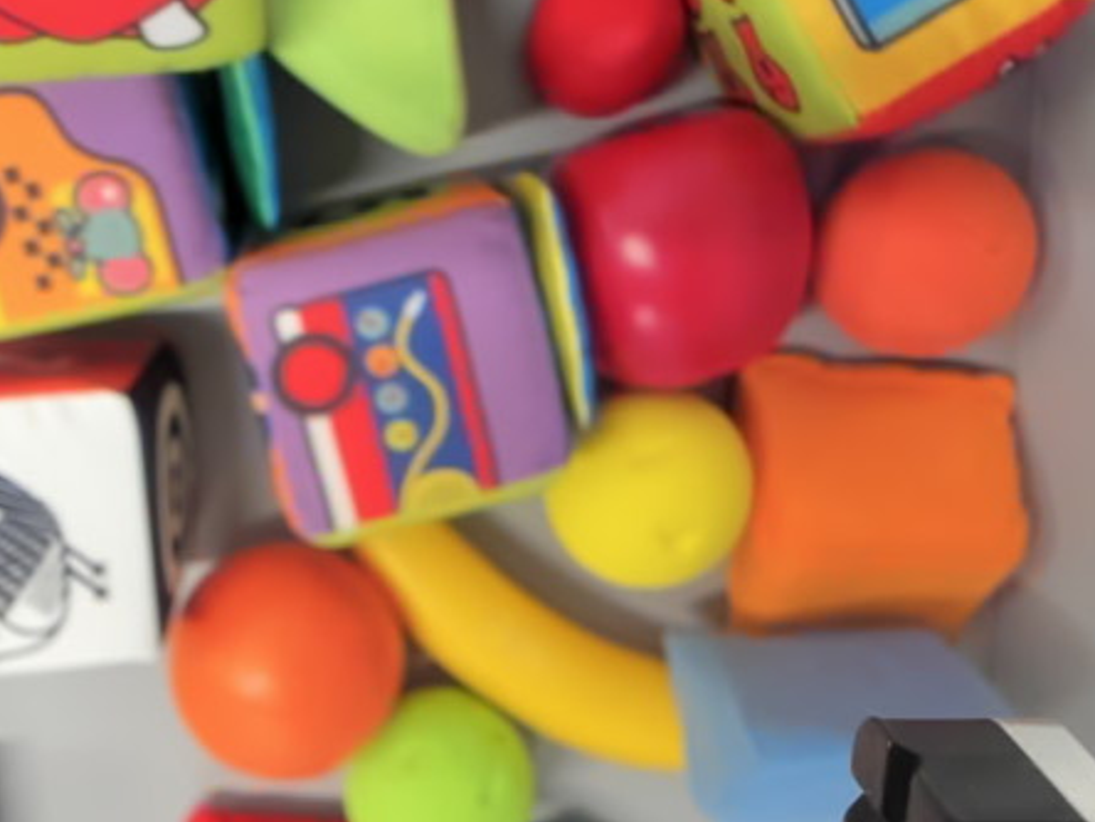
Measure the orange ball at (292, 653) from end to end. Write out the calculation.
Actual span ≈ 6.7 cm
Edges: (203, 744), (370, 576)
Span in the image = √((370 - 203)² + (744 - 576)²) = 237 px
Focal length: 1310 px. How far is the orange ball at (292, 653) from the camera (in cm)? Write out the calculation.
Depth = focal length · actual span / span in the image = 1310 · 6.7 / 237 = 37.0 cm
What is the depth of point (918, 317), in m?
0.352
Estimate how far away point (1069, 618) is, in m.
0.369
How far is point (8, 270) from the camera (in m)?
0.317
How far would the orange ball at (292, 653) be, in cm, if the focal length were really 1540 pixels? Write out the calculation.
Depth = focal length · actual span / span in the image = 1540 · 6.7 / 237 = 43.5 cm
